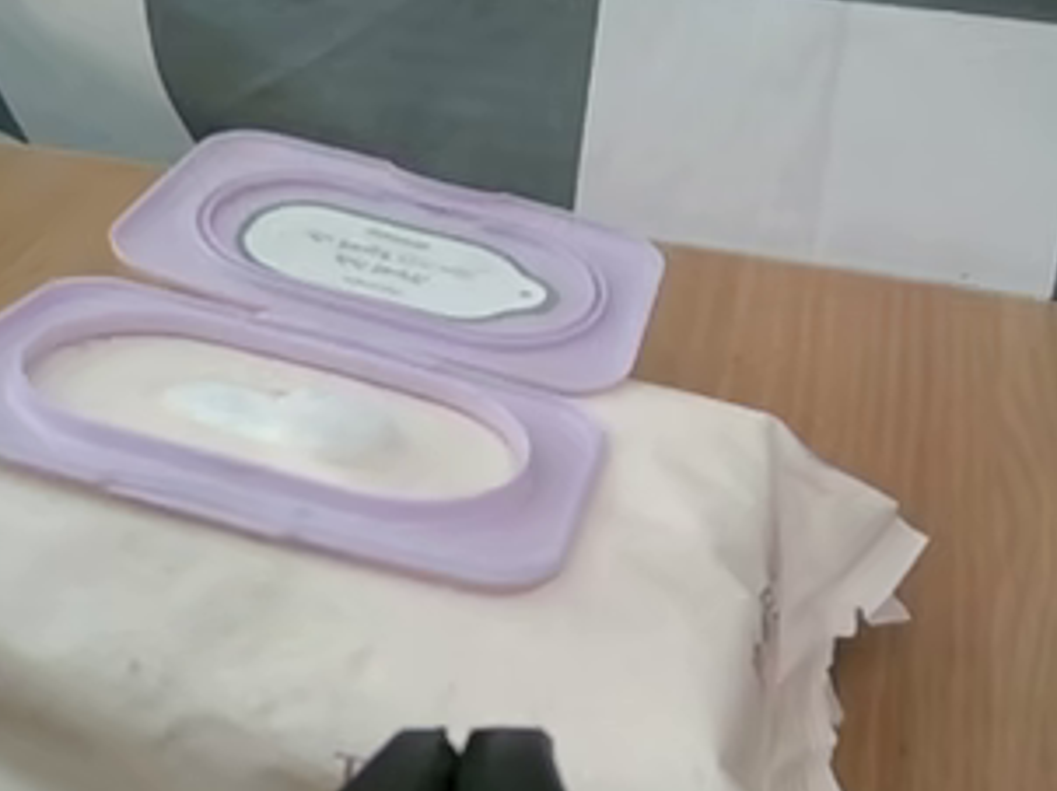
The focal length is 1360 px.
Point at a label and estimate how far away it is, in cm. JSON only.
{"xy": [330, 246], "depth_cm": 29.3}
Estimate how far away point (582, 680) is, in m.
0.195
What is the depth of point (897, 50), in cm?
42.1
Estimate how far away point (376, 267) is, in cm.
29.2
